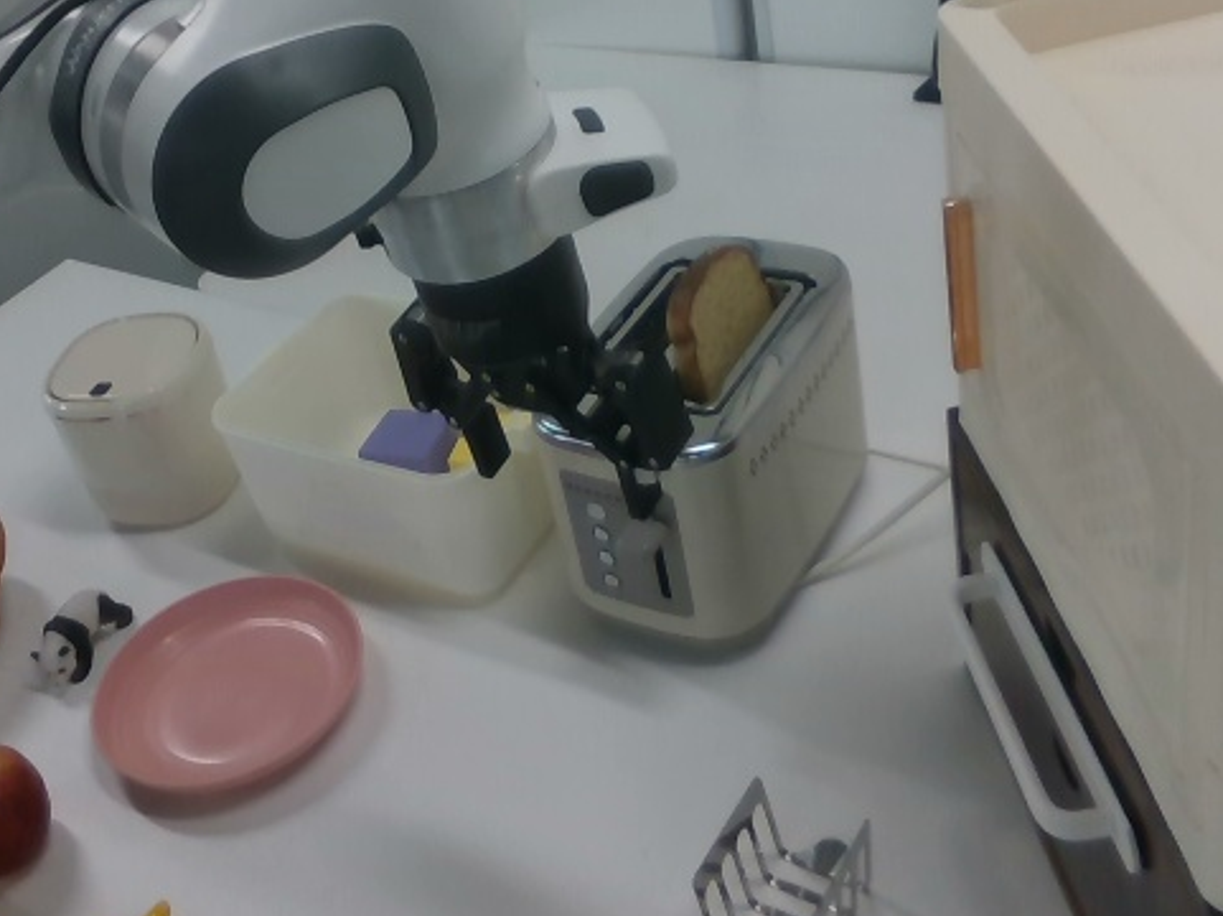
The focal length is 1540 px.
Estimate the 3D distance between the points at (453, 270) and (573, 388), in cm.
9.7
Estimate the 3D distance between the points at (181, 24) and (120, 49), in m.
0.027
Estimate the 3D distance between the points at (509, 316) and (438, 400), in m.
0.129
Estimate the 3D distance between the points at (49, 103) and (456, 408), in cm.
26.2
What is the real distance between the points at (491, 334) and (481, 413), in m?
0.122
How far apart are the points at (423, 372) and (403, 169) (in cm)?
20.9
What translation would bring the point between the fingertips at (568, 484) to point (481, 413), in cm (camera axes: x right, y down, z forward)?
-4.4, -3.6, 0.4
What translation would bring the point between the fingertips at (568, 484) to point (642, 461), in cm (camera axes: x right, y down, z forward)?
3.0, -1.7, -6.1
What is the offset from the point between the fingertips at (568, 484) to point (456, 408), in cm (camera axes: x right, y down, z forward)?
-5.7, -4.0, -1.3
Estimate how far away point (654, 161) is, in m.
0.645
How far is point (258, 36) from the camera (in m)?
0.548
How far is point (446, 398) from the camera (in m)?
0.784
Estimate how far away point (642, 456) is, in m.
0.723
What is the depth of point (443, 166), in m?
0.613
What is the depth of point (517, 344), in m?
0.680
